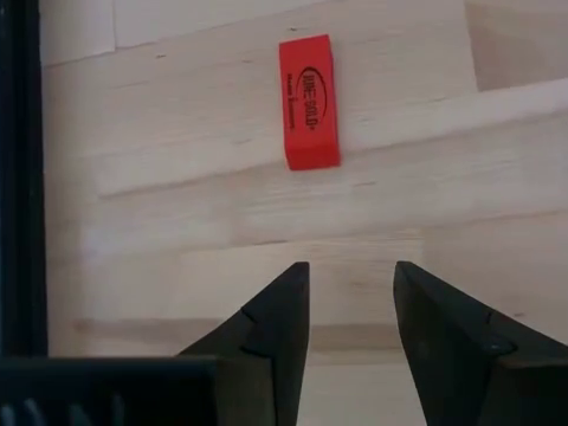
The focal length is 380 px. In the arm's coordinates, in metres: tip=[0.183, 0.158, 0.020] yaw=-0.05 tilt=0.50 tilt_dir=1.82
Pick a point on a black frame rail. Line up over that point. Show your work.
Black frame rail: pixel (4, 178)
Going straight down, the gripper lands at: (355, 280)
Error right in the picture ≈ -0.145 m
Error up in the picture ≈ 0.042 m
Picture right, in the arm's axes = (cos(yaw), sin(yaw)) = (cos(-0.05), sin(-0.05)) = (0.999, -0.050)
Picture up, in the arm's axes = (-sin(yaw), cos(yaw)) = (0.050, 0.999)
Move = error right × picture right + error up × picture up = -0.145 × (0.999, -0.050) + 0.042 × (0.050, 0.999) = (-0.143, 0.049) m
Target = tip + move = (0.183, 0.158) + (-0.143, 0.049) = (0.040, 0.207) m
Distance to move = √((-0.143)² + 0.049²) = 0.151 m
Already lined up (within 0.02 m)? 0.151 ≥ 0.02, so no
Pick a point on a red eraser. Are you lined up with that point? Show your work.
Red eraser: pixel (310, 86)
Going straight down, the gripper lands at: (355, 280)
Error right in the picture ≈ -0.015 m
Error up in the picture ≈ 0.070 m
Picture right, in the arm's axes = (cos(yaw), sin(yaw)) = (cos(-0.05), sin(-0.05)) = (0.999, -0.050)
Picture up, in the arm's axes = (-sin(yaw), cos(yaw)) = (0.050, 0.999)
Move = error right × picture right + error up × picture up = -0.015 × (0.999, -0.050) + 0.070 × (0.050, 0.999) = (-0.011, 0.071) m
Target = tip + move = (0.183, 0.158) + (-0.011, 0.071) = (0.172, 0.229) m
Distance to move = √((-0.011)² + 0.071²) = 0.072 m
Lined up (within 0.02 m)? 0.072 ≥ 0.02, so no
